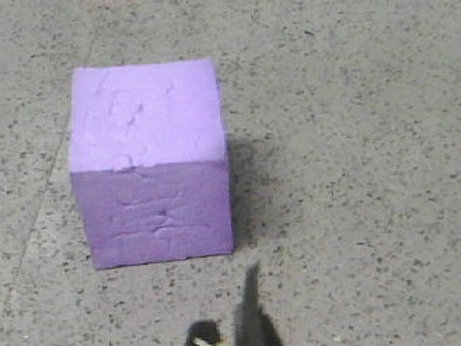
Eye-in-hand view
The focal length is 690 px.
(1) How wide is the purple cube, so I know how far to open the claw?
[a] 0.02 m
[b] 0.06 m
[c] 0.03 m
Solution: b
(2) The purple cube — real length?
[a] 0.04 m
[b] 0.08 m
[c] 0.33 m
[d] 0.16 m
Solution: b
